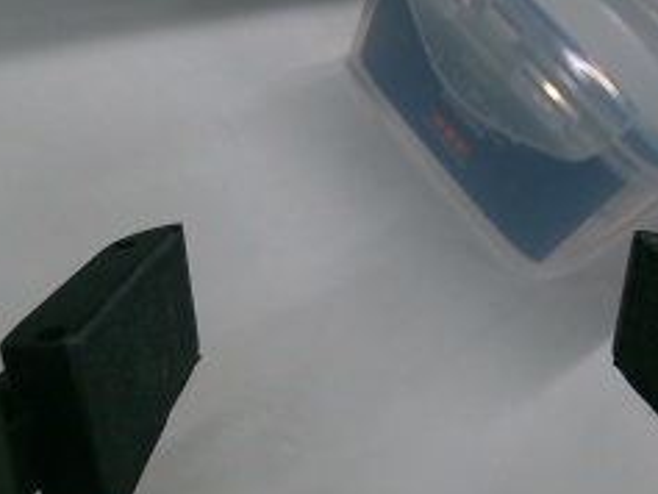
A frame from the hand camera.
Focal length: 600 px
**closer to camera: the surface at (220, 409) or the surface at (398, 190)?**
the surface at (220, 409)

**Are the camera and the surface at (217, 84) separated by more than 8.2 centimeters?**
yes

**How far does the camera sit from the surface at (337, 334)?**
16.7 centimeters

